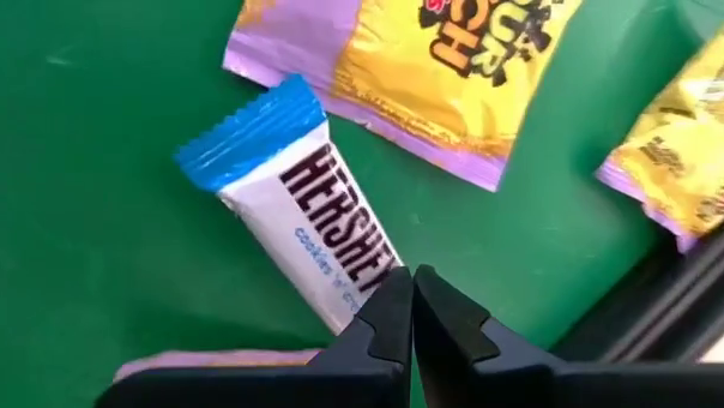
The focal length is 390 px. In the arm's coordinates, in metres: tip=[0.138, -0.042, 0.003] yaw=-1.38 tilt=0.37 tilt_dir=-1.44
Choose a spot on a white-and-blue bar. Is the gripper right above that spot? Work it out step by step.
White-and-blue bar: at (307, 216)
Spot straight below the gripper: (394, 258)
Error right in the picture ≈ -0.028 m
Error up in the picture ≈ 0.023 m
Picture right, in the arm's axes = (cos(yaw), sin(yaw)) = (cos(-1.38), sin(-1.38)) = (0.190, -0.982)
Picture up, in the arm's axes = (-sin(yaw), cos(yaw)) = (0.982, 0.190)
Move = error right * picture right + error up * picture up = -0.028 * (0.190, -0.982) + 0.023 * (0.982, 0.190) = (0.017, 0.032) m
New position = tip + move = (0.138, -0.042) + (0.017, 0.032) = (0.155, -0.010) m
Distance to move = sqrt(0.017^2 + 0.032^2) = 0.036 m
Lined up (within 0.02 m)? 0.036 >= 0.02, so no
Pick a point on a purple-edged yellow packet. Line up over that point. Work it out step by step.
Purple-edged yellow packet: at (469, 66)
Spot straight below the gripper: (394, 258)
Error right in the picture ≈ 0.015 m
Error up in the picture ≈ 0.056 m
Picture right, in the arm's axes = (cos(yaw), sin(yaw)) = (cos(-1.38), sin(-1.38)) = (0.190, -0.982)
Picture up, in the arm's axes = (-sin(yaw), cos(yaw)) = (0.982, 0.190)
Move = error right * picture right + error up * picture up = 0.015 * (0.190, -0.982) + 0.056 * (0.982, 0.190) = (0.058, -0.004) m
New position = tip + move = (0.138, -0.042) + (0.058, -0.004) = (0.196, -0.046) m
Distance to move = sqrt(0.058^2 + (-0.004)^2) = 0.058 m
Lined up to begin with (within 0.02 m)? 0.058 >= 0.02, so no
